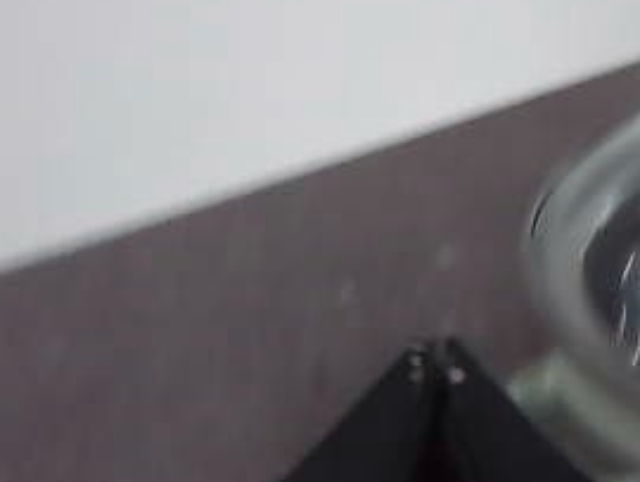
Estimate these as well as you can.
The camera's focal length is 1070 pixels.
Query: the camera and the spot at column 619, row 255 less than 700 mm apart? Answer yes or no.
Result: yes
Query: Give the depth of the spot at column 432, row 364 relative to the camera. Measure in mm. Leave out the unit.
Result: 124
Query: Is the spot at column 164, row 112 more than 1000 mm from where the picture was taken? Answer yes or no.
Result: no
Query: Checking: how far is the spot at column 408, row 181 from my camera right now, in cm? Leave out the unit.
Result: 76.3
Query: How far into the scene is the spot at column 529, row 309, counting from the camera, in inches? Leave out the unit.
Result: 22.9
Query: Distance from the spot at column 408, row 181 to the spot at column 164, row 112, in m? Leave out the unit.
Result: 0.187
